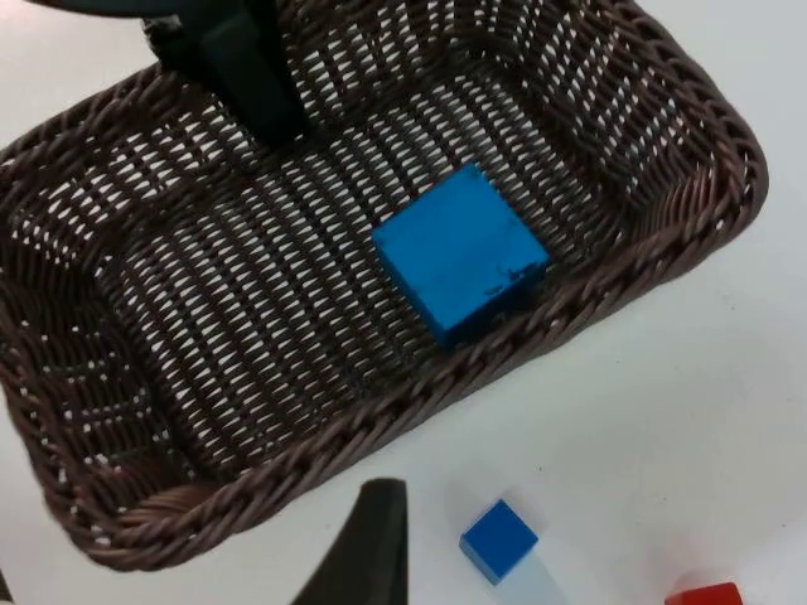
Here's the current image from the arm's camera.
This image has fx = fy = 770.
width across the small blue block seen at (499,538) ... 0.033 meters
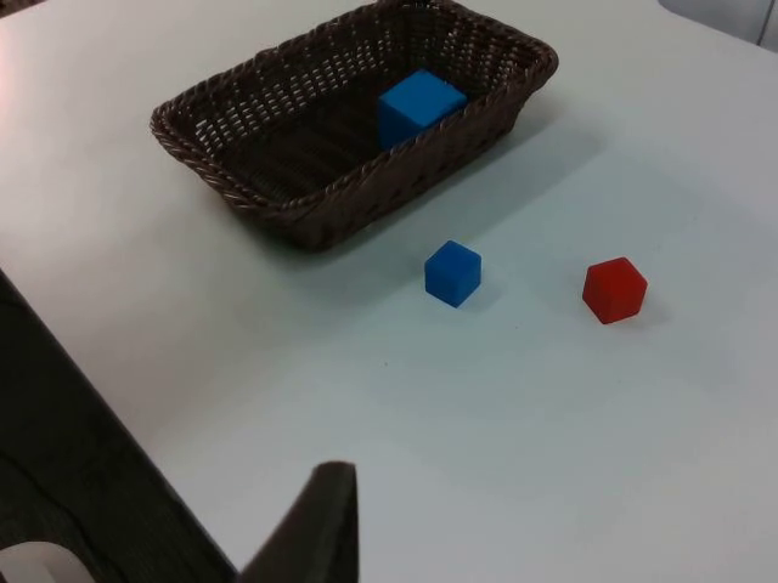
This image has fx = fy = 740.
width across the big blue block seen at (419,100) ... 0.063 meters
